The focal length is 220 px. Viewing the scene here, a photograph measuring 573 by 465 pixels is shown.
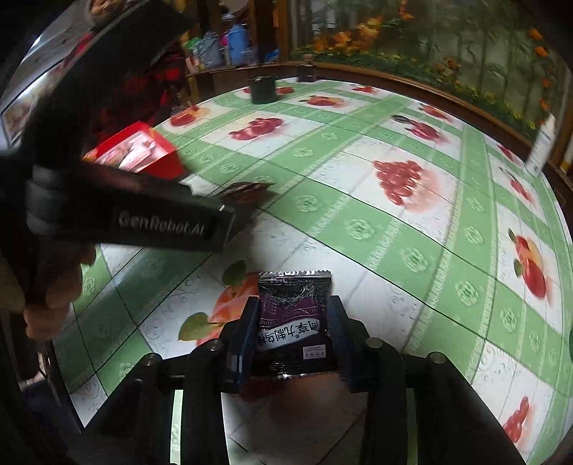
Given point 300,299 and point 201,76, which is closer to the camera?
point 300,299

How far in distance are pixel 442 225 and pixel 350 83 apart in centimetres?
55.7

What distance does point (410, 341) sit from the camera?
0.361ft

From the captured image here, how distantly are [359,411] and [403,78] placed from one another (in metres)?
1.35

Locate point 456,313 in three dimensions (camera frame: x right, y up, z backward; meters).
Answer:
(0.113, -0.046, -0.116)

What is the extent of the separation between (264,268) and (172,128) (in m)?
0.38

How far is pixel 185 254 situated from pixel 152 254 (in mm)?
35

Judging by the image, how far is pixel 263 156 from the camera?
23.4cm

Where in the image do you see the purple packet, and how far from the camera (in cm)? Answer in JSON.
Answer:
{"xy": [294, 322], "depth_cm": 11.6}

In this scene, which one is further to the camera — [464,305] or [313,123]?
[313,123]

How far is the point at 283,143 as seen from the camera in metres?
0.25

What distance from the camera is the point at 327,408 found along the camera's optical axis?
92 mm

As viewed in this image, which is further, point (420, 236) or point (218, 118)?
point (218, 118)

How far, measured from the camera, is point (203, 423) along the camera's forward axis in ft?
0.13

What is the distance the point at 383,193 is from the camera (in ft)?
0.62

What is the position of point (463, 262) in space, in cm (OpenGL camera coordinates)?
(13.9, -1.3, -13.9)

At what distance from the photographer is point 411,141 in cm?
26.0

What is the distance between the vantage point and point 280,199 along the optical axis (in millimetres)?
187
